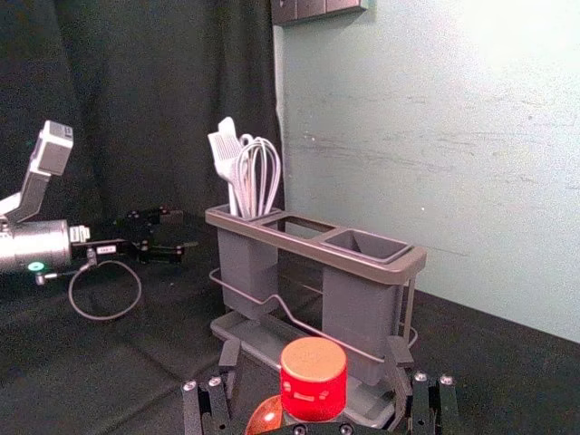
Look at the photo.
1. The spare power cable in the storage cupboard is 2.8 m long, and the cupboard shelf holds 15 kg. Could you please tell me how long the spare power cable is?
2.8 m
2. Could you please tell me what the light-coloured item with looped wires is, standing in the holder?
It is a whisk.
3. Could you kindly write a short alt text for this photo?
A robot gripper holds a red-capped container in front of a grey utensil holder, with another robot arm at the left.
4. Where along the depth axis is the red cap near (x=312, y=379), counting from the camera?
13.9 cm
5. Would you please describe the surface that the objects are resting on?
A black cloth-covered surface
